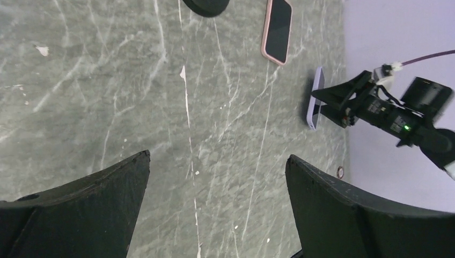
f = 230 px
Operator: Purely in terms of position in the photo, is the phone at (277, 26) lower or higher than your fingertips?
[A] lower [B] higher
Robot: [B] higher
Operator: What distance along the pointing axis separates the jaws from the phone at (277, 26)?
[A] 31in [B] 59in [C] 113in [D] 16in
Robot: [D] 16in
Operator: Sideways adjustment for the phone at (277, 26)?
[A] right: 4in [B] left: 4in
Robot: [A] right: 4in
